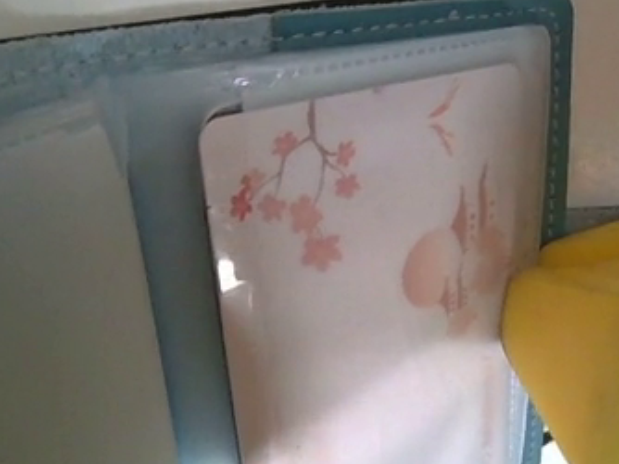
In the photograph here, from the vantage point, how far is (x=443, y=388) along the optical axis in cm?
12.9

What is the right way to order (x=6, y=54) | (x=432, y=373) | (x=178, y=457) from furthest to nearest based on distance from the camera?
(x=432, y=373) → (x=178, y=457) → (x=6, y=54)

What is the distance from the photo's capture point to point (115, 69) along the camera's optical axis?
0.286ft

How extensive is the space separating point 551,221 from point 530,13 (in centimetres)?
3.9

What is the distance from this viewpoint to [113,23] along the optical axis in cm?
8.8

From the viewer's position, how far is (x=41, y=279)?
3.41 inches

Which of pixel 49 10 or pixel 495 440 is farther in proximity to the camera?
pixel 495 440

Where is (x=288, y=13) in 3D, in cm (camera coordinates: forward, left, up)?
(9.8, 0.3, 2.9)

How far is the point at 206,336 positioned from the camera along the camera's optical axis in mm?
100

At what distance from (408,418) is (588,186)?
61 mm

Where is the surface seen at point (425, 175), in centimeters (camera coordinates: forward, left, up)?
(11.1, -1.8, 0.9)

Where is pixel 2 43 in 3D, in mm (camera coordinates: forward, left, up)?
(83, 32, 20)

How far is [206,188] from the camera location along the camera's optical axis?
0.306 ft

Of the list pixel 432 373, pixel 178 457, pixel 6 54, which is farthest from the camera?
pixel 432 373

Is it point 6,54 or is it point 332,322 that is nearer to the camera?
point 6,54

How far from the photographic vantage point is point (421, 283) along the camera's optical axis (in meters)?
0.117

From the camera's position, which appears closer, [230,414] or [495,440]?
[230,414]

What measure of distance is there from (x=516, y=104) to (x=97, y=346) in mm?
75

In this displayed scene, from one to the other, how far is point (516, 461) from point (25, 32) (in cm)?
12.5

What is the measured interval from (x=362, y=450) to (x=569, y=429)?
0.113 feet

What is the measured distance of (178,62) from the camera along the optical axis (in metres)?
0.091

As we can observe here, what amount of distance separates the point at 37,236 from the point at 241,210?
0.079 ft

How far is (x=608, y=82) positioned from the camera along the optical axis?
0.453 feet
